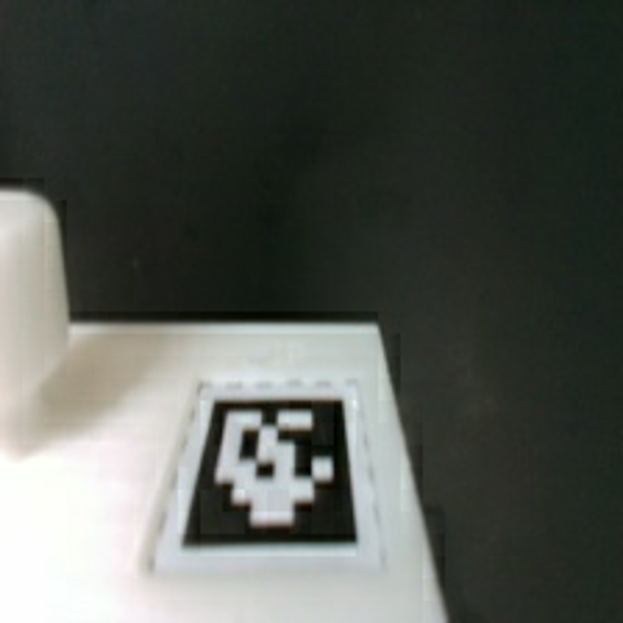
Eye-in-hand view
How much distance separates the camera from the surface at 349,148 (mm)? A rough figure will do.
118 mm.
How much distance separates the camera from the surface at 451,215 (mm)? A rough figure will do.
123 mm.
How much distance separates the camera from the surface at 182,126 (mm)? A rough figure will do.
117 mm.
